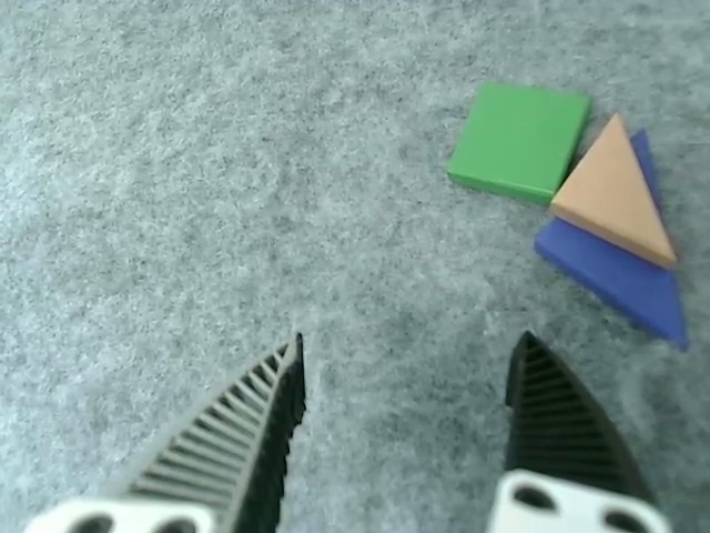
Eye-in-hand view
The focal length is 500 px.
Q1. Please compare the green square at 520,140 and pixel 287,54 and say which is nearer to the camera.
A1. green square at 520,140

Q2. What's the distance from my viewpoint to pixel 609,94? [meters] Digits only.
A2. 0.169

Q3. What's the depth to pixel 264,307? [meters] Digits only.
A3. 0.178

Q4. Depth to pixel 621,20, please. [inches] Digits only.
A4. 7.0

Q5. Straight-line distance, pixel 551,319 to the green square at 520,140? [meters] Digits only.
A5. 0.058

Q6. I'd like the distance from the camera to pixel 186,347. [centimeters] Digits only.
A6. 18.3

